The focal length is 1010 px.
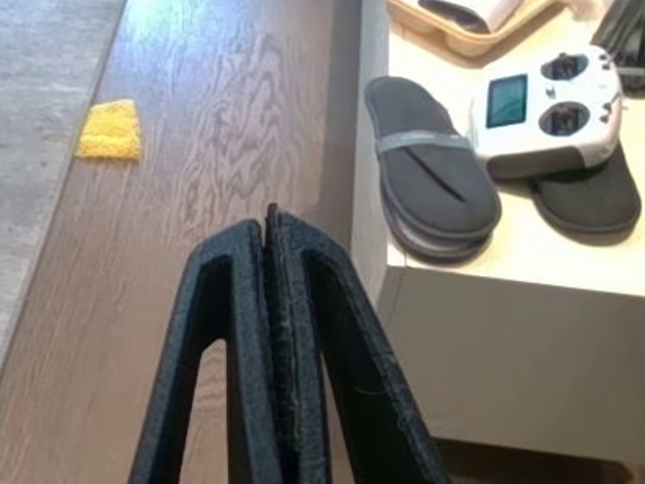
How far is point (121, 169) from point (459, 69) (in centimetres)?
64.6

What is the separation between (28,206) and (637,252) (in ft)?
3.066

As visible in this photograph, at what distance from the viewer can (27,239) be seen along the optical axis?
5.048 ft

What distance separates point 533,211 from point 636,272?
0.123 meters

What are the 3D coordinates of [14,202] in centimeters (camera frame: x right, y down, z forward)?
(-50.2, -6.8, 158.9)

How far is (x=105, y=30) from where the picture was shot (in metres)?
1.940

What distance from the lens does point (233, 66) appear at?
1.917 metres

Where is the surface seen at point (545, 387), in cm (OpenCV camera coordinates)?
(25.3, 16.9, 120.4)

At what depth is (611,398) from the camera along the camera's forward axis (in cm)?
122.1

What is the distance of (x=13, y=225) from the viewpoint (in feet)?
5.103

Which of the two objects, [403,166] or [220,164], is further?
[220,164]

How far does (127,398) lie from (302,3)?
3.417 ft

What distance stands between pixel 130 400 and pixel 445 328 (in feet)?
1.573

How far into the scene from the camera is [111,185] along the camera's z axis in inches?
65.06

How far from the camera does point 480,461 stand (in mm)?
1386

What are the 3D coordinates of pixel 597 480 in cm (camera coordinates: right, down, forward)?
(36.2, 31.9, 139.6)

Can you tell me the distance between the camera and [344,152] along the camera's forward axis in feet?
5.886

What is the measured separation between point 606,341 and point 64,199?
2.907 feet

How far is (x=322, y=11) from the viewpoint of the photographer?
2084 mm
